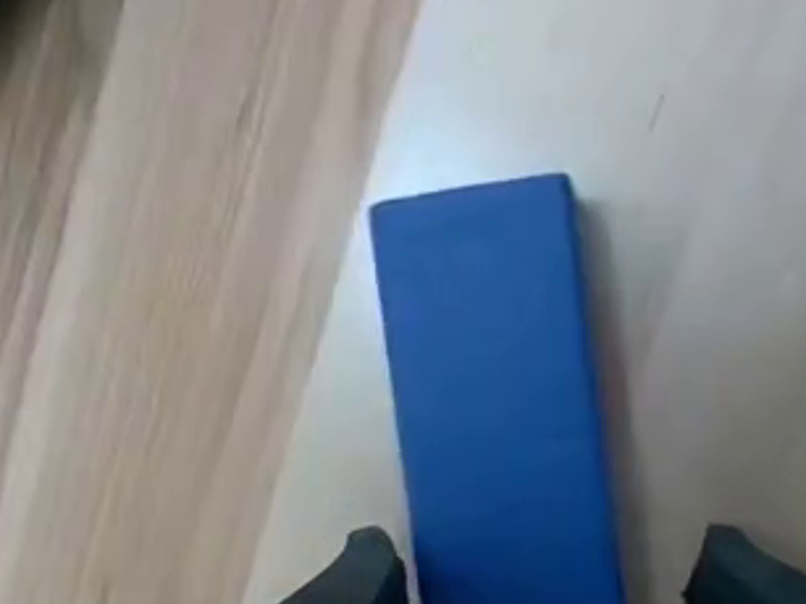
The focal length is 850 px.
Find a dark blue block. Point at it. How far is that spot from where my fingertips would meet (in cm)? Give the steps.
Where the fingertips would meet: at (546, 576), depth: about 11.0 cm
Dark blue block: at (479, 250), depth: about 10.1 cm
Forward = object depth - fingertip depth = 10.1 - 11.0 = -0.9 cm
Right of the fingertips: about -0.9 cm
Down from the fingertips: about -4.0 cm
Distance = sqrt(forward^2 + right^2 + down^2) = sqrt((-0.9)^2 + (-0.9)^2 + (-4.0)^2) = 4.2 cm
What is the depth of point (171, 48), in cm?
11.6
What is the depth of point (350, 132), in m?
0.111
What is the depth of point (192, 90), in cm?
11.6
